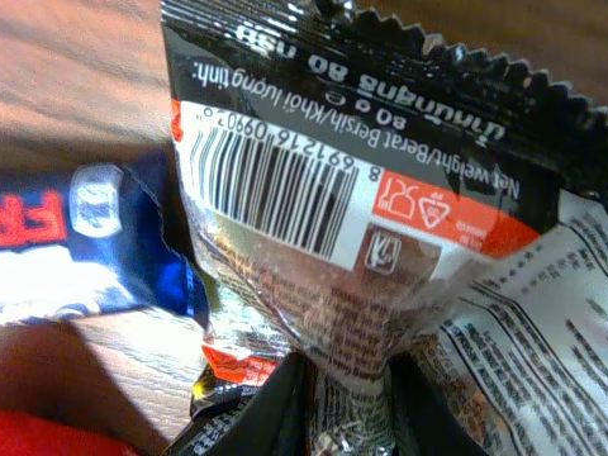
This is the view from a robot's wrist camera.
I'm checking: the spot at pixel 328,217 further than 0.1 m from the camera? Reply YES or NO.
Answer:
NO
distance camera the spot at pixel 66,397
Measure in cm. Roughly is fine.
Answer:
13 cm
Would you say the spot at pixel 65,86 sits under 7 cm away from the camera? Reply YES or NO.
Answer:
NO
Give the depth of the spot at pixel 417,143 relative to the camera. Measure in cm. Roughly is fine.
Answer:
7 cm
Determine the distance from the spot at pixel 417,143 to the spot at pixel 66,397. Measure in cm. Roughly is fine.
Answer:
13 cm
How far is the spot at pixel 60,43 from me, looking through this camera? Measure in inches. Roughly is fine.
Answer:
3 in
